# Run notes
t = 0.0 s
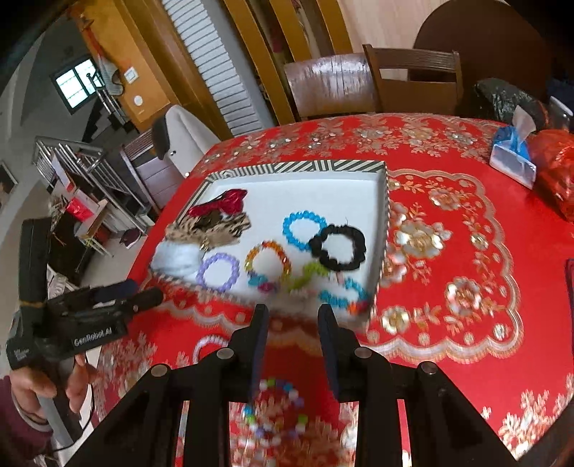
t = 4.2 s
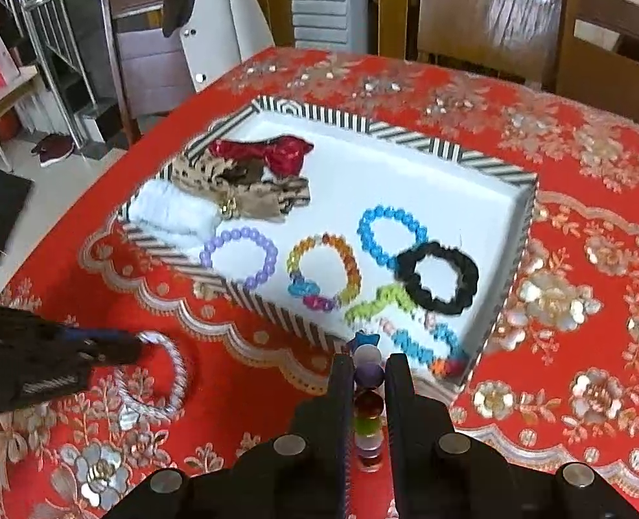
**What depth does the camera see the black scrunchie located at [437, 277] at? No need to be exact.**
303 millimeters

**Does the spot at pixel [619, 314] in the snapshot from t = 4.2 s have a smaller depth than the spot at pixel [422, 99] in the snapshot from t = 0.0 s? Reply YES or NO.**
YES

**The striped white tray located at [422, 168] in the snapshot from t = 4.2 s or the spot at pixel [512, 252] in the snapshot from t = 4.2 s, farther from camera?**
the striped white tray located at [422, 168] in the snapshot from t = 4.2 s

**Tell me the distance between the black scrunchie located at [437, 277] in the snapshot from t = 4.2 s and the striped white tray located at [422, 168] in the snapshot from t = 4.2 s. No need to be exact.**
135 millimeters

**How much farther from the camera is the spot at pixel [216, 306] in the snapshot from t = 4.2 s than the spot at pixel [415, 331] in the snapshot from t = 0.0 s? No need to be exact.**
130 millimeters

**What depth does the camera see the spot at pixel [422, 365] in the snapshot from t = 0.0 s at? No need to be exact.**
65 millimeters

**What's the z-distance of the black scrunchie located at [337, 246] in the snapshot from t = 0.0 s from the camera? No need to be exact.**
256 millimeters

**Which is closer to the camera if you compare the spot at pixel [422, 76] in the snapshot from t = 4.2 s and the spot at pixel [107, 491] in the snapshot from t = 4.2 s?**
the spot at pixel [107, 491] in the snapshot from t = 4.2 s

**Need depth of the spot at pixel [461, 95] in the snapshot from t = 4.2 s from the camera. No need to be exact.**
493 millimeters

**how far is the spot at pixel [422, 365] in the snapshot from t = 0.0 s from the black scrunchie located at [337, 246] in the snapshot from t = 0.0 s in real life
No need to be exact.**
198 millimeters

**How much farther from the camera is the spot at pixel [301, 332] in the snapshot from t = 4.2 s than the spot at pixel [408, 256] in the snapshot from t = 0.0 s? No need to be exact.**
45 millimeters

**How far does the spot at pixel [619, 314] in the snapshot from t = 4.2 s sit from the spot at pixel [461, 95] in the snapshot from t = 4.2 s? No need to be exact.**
361 millimeters

